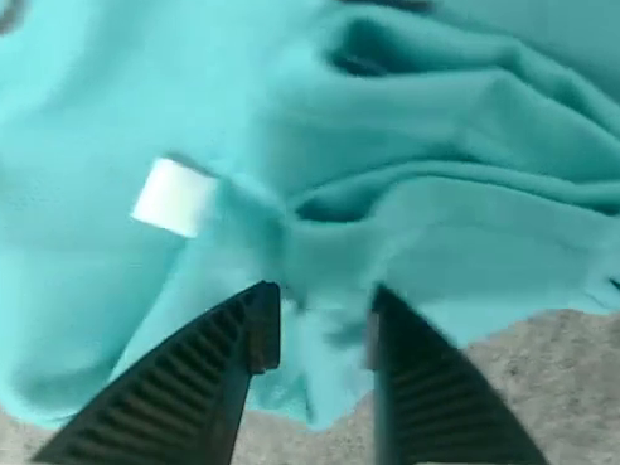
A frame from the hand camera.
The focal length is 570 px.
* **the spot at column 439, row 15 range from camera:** 4.4 in
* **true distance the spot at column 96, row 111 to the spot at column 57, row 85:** 0.4 in
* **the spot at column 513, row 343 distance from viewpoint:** 6.5 in
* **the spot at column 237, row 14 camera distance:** 4.5 in
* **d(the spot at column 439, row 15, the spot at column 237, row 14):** 1.6 in
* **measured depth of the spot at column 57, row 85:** 4.8 in
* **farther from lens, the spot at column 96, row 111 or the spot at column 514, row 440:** the spot at column 96, row 111
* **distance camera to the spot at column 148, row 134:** 4.9 in
